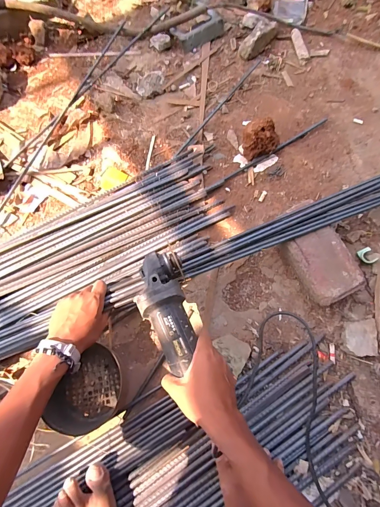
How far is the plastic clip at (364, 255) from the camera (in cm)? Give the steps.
Endpoints: (361, 249), (373, 263)
Actual span ≈ 3.9 cm
Span in pixels = sqrt((373 - 361)^2 + (263 - 249)^2) = 18 px
Focal length ≈ 280 px
Depth = focal length * actual span / span in pixels = 280 * 3.9 / 18 = 60.7 cm
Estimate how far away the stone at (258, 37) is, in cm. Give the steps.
Endpoints: (273, 21), (242, 59)
Actual span ≈ 12.7 cm
Span in pixels = sqrt((273 - 242)^2 + (59 - 21)^2) = 49 px
Depth = focal length * actual span / span in pixels = 280 * 12.7 / 49 = 72.6 cm
